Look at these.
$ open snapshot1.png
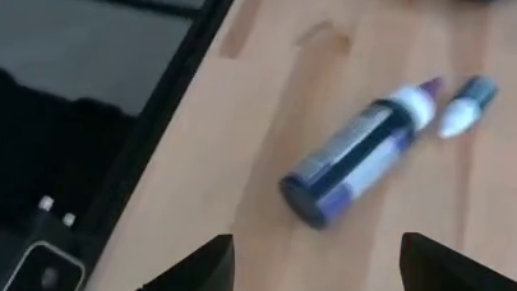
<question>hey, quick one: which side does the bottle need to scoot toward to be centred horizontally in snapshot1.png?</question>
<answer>left</answer>
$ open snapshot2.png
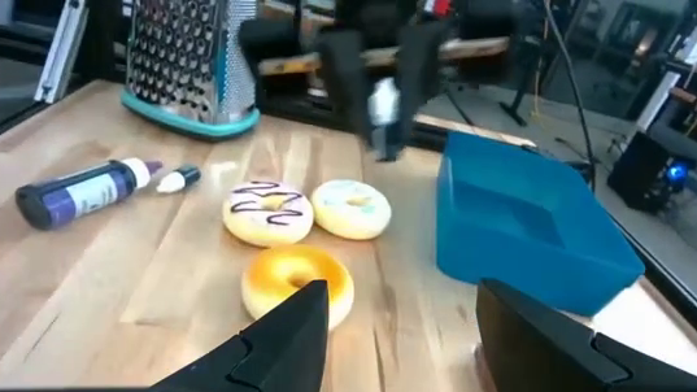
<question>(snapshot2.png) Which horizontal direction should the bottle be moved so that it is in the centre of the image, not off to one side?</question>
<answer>right</answer>
